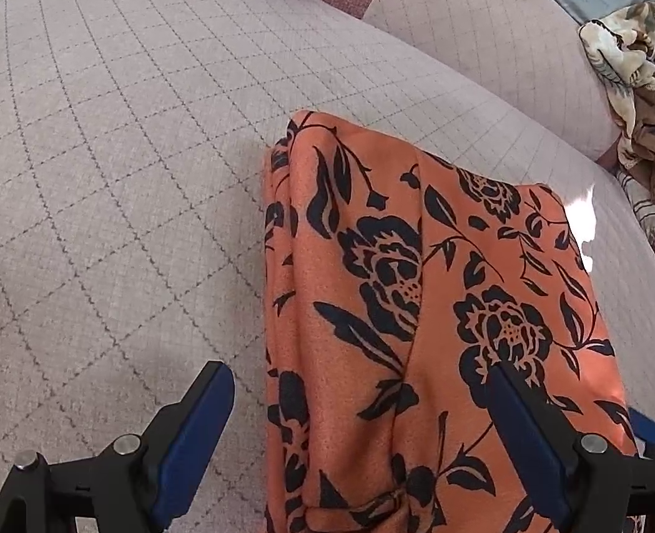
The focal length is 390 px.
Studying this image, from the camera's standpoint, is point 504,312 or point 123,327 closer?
point 123,327

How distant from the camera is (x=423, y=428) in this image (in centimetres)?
12.0

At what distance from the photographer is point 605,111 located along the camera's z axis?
1.988 ft

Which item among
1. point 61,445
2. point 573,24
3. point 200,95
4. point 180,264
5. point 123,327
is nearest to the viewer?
point 61,445

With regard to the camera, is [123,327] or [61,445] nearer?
[61,445]

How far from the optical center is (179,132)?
0.682ft

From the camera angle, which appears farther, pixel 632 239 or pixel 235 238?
pixel 632 239

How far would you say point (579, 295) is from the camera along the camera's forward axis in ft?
0.761

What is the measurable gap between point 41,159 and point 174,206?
0.275ft

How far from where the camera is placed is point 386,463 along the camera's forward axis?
110 mm

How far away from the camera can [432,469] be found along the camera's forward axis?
11.0cm

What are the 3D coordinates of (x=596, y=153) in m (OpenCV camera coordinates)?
(0.605, -0.258, 0.686)

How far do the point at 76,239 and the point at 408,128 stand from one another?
0.291 meters

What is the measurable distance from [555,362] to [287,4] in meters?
0.450

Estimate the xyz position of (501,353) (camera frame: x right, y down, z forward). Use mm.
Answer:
(84, 43, 169)

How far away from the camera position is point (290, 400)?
12.7cm

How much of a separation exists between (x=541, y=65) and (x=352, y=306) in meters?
0.662

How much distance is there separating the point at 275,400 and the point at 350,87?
0.940ft

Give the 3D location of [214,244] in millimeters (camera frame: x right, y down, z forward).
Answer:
(-56, -11, 184)

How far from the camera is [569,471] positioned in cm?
5.7

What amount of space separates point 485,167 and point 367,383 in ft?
1.053

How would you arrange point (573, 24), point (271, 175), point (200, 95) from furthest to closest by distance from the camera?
point (573, 24) → point (200, 95) → point (271, 175)

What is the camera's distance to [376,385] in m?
0.124
